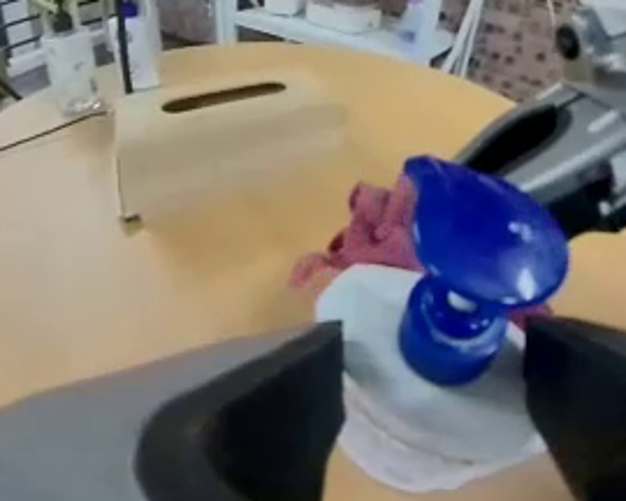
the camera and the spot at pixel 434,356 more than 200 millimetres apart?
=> nope
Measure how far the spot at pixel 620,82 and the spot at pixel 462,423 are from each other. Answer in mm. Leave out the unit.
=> 131
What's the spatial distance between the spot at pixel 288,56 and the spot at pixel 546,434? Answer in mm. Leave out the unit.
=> 703
